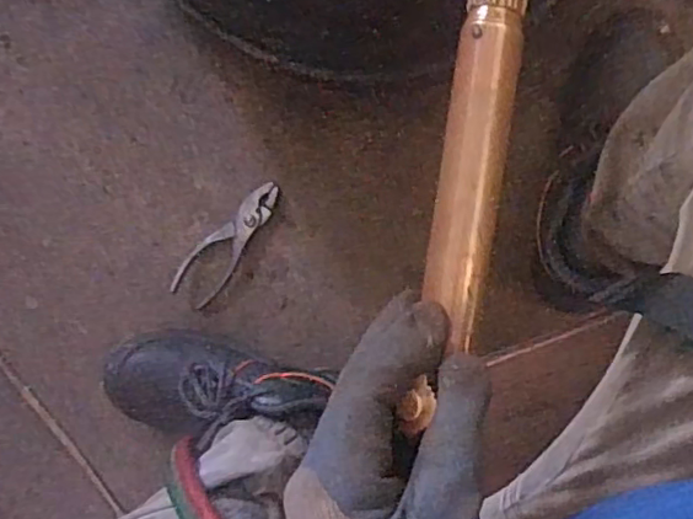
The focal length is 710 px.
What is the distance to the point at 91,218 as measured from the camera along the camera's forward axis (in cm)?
74.6

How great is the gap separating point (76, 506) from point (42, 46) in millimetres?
484

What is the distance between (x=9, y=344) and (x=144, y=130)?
26.7 cm

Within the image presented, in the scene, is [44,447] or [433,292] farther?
[44,447]

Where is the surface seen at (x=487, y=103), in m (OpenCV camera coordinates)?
(0.062, -0.068, 0.312)

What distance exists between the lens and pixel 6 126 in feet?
2.43

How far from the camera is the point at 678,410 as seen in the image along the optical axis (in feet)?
1.10

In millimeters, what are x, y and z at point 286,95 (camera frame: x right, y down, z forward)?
(-53, -152, 690)

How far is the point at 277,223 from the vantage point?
28.47 inches

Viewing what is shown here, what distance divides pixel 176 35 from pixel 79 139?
14.0 cm

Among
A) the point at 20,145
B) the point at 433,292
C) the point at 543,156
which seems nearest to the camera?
the point at 433,292

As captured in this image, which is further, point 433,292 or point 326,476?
point 433,292

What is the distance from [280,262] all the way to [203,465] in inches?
9.62

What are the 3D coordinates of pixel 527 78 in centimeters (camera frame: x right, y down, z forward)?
(16.9, -16.7, 65.6)

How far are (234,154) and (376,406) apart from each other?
48.4 centimetres

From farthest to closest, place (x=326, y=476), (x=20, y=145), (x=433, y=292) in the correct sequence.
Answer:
(x=20, y=145)
(x=433, y=292)
(x=326, y=476)

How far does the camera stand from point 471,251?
0.31 m

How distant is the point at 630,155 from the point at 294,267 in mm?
357

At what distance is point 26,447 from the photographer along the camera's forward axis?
0.80m

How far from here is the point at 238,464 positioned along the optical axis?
52.6 cm

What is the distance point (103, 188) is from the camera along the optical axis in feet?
2.42

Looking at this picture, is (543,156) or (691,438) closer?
(691,438)

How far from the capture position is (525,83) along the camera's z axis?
65.9 cm
